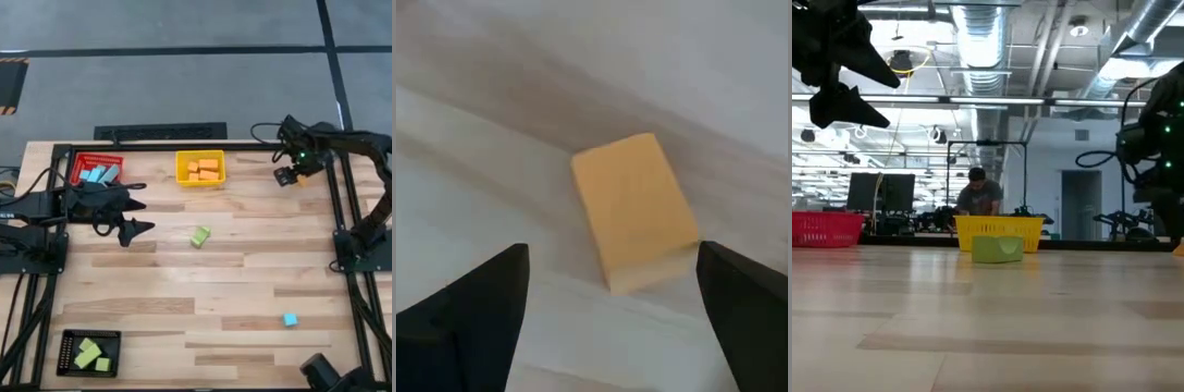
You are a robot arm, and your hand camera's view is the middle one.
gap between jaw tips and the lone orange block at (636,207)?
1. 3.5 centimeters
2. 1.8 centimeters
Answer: 2. 1.8 centimeters
